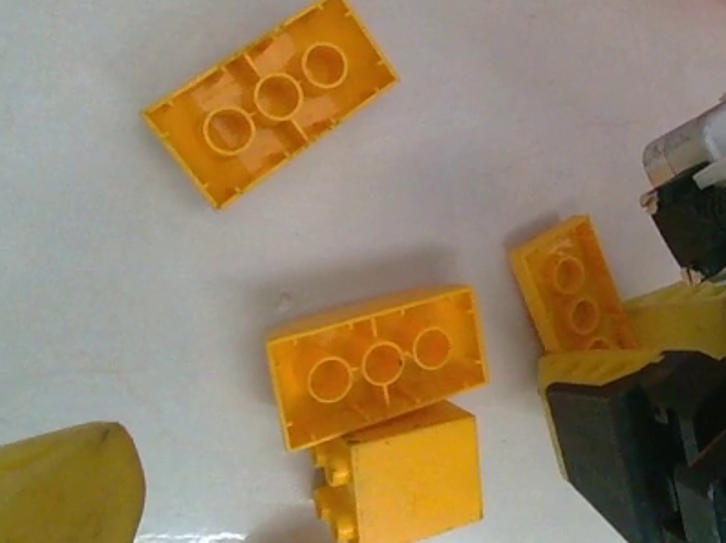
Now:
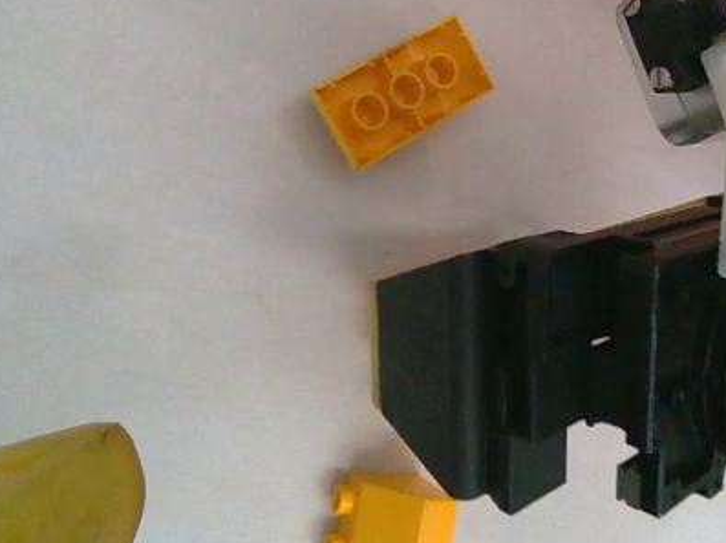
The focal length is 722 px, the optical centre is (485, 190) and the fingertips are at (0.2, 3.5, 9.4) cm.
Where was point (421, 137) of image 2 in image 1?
[303, 154]
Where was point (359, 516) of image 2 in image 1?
out of view
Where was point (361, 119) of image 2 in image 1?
[217, 143]
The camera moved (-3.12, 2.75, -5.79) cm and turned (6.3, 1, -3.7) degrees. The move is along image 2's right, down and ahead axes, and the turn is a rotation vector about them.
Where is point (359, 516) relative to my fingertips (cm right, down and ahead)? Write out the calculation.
Match in image 1: out of view, so can't triangulate
Depth by eye ≈ 23.9 cm
Right of the camera = (x - centre x) × depth / focal length = (359 - 485) × 23.9 / 722 = -4.2 cm
Down from the camera = (y - centre y) × depth / focal length = (516 - 190) × 23.9 / 722 = 10.8 cm
Offset = (right, down, depth) - fingertips = (-4.2, 10.8, 23.9) - (0.2, 3.5, 9.4) = (-4.4, 7.3, 14.5) cm
Between the fingers? no
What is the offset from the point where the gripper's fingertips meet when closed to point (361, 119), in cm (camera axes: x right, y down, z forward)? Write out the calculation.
Match in image 1: (217, 143)
Lens distortion: small
With the camera's turn undone = (217, 143) rotated by (-6.3, -1, 3.7) degrees = (204, 205)
Shift in x = 204 - 361 = -157 px
Pixels from centre = 204 - 485 = -281 px
Depth = (focal length × move right - pixels from centre × move ahead) / shift = (722 × (-3.12) - (-281) × (-5.79)) / (-157) = (-2252.64 - 1626.99) / (-157) = -3879.63 / (-157) = 24.7 cm
Right of the camera = (x - centre x) × depth / focal length = (361 - 485) × 24.7 / 722 = -4.2 cm
Down from the camera = (y - centre y) × depth / focal length = (119 - 190) × 24.7 / 722 = -2.4 cm
Offset = (right, down, depth) - fingertips = (-4.2, -2.4, 24.7) - (0.2, 3.5, 9.4) = (-4.4, -5.9, 15.3) cm
Between the fingers? no
